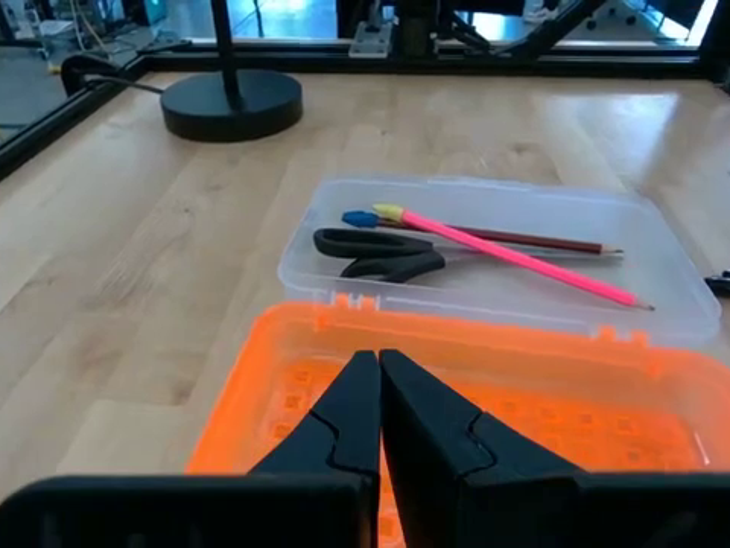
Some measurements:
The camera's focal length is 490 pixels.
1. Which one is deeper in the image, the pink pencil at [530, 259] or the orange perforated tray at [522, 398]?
The pink pencil is more distant.
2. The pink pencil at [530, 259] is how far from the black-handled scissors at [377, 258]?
Around 92 mm.
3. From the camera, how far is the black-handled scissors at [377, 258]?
309 mm or so.
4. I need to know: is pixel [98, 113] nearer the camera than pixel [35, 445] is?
No.
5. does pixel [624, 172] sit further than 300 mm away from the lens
Yes.
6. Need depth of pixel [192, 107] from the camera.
482 mm.
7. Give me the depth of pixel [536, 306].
293 mm.
